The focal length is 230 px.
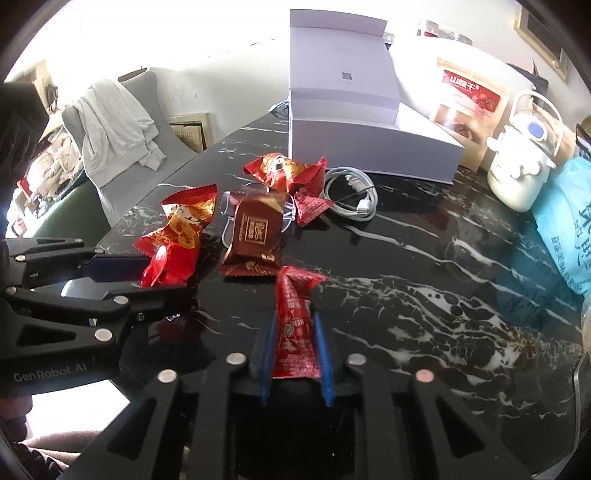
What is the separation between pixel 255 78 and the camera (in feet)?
1.96

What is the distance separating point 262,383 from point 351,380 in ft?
0.10

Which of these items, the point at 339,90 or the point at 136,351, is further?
the point at 339,90

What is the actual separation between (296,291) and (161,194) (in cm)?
19.8

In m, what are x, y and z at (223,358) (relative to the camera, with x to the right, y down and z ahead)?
(-0.027, 0.039, 0.076)

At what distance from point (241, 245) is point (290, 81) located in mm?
370

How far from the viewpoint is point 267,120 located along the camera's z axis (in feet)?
1.21

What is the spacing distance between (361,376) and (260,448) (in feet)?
0.23

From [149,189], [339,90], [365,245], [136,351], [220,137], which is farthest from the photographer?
[220,137]

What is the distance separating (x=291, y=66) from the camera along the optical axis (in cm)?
33.0

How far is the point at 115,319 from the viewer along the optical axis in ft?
0.23

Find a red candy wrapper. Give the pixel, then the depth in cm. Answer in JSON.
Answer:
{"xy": [296, 325], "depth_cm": 11.5}

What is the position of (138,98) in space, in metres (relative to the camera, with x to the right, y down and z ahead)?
(-0.609, -0.616, 0.569)

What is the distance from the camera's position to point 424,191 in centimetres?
22.8

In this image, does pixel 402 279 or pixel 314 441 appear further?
pixel 402 279

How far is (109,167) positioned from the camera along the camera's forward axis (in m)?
0.54

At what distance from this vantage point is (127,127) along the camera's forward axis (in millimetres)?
552

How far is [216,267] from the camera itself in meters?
0.16
